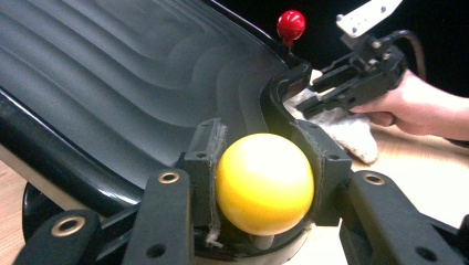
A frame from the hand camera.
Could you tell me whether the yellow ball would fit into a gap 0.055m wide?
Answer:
Yep.
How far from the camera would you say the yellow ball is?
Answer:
0.076m.
